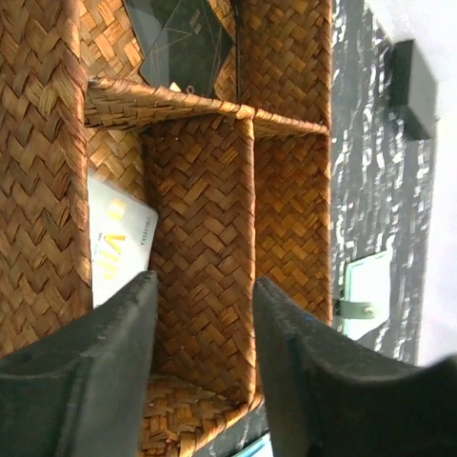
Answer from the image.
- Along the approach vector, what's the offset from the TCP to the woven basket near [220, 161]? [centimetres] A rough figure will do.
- 8cm
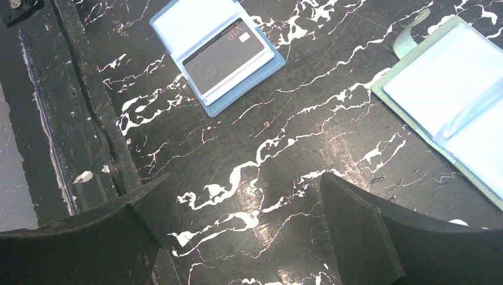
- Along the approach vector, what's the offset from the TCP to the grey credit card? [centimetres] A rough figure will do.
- 19cm
